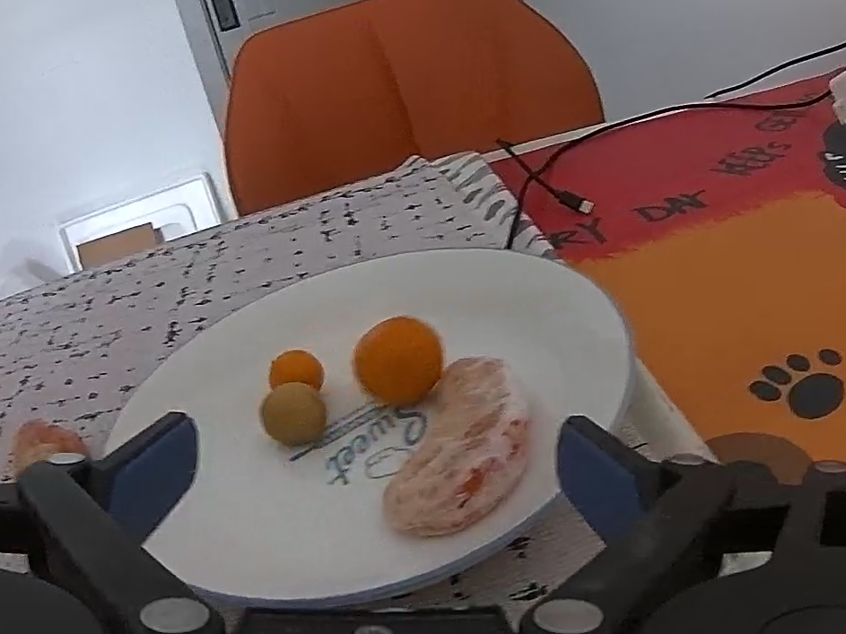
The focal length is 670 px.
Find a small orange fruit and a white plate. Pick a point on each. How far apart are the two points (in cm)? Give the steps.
Small orange fruit: pixel (401, 352), depth ~ 26.3 cm
White plate: pixel (272, 526), depth ~ 23.0 cm
Difference across the image ~ 7.8 cm
Depth difference = 26.3 - 23.0 = 3.3 cm
Total distance = sqrt(difference across the image**2 + depth difference**2) = sqrt(7.8**2 + 3.3**2) = 8.5 cm
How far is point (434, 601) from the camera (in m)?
0.187
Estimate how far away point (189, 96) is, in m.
1.704
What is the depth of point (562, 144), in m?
0.565
